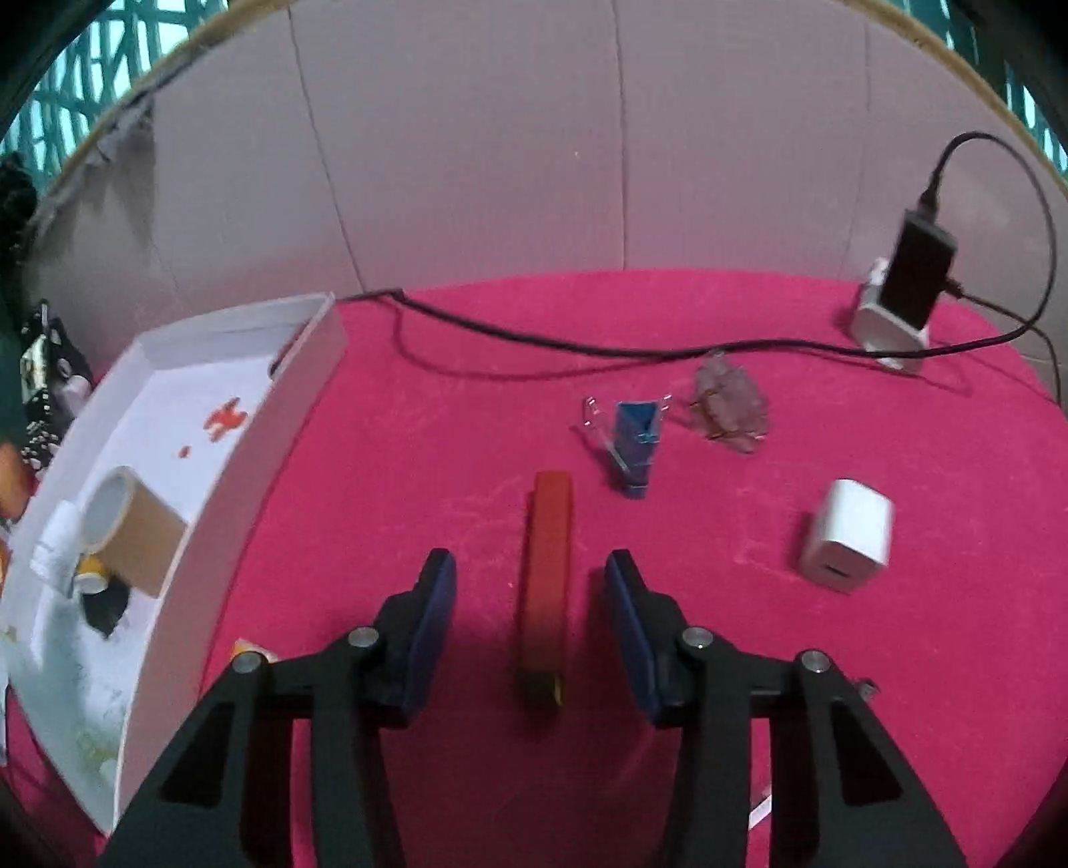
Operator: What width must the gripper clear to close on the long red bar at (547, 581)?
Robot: Approx. 14 millimetres
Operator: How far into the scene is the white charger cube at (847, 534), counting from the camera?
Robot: Approx. 102 millimetres
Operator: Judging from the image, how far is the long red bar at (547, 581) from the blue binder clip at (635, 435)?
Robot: Approx. 55 millimetres
